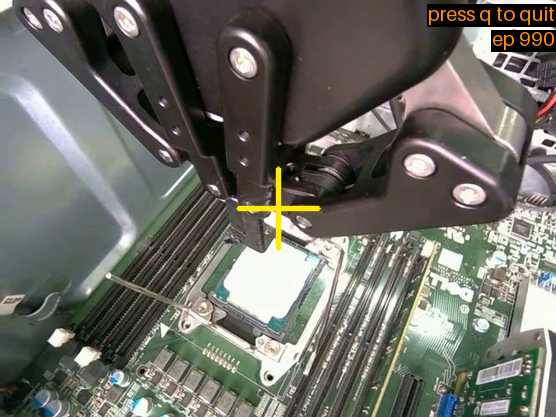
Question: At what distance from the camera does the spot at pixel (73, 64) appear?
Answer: about 3.7 in

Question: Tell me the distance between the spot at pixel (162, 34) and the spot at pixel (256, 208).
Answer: about 2.6 in

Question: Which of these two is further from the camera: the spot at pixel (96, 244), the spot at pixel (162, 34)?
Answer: the spot at pixel (96, 244)

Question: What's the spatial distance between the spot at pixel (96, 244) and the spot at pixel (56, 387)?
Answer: about 3.1 in

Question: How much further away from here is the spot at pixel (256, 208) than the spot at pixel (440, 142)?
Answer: about 2.3 in

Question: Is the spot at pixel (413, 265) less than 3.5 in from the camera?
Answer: no

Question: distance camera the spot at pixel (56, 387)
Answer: about 7.2 in

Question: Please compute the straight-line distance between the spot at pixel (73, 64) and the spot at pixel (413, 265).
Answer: about 7.7 in

